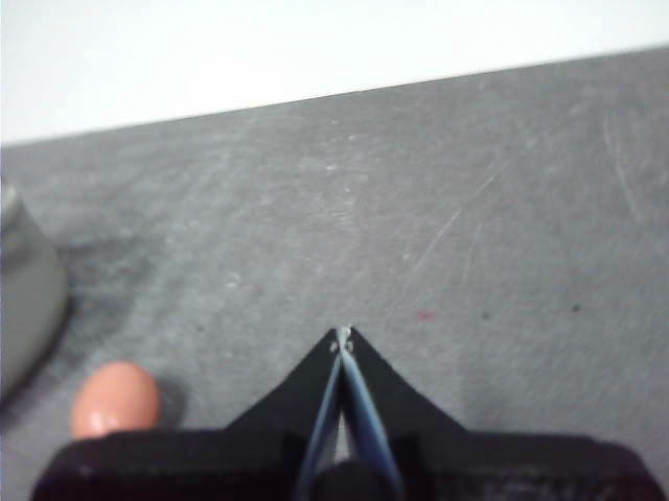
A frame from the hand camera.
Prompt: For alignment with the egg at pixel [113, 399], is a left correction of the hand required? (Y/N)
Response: Y

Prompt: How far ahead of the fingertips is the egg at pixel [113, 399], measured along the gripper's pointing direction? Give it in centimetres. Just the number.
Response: 7.4

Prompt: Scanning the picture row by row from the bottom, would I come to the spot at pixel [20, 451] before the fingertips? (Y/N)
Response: Y

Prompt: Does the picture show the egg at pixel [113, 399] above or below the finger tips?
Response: below

